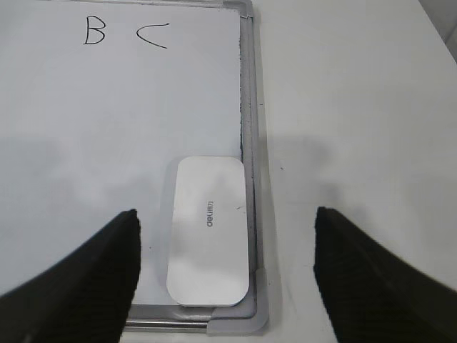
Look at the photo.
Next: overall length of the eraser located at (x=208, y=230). In real life, the eraser located at (x=208, y=230) is about 0.128 m long.
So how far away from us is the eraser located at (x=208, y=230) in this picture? From where the picture was taken, the eraser located at (x=208, y=230) is about 0.275 m away.
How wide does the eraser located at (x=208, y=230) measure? The physical width of the eraser located at (x=208, y=230) comes out to 0.059 m.
